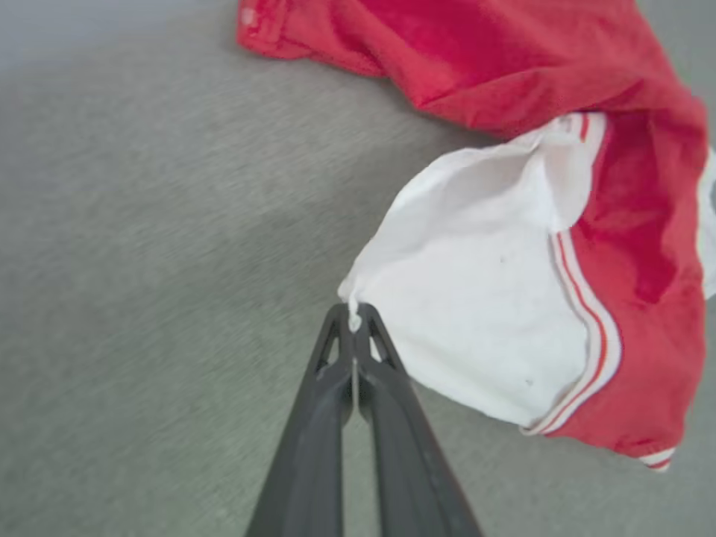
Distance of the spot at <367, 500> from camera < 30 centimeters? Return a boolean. True
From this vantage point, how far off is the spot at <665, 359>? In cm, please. Close to 18.5 centimeters.
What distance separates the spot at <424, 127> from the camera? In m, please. Roughly 0.216 meters.
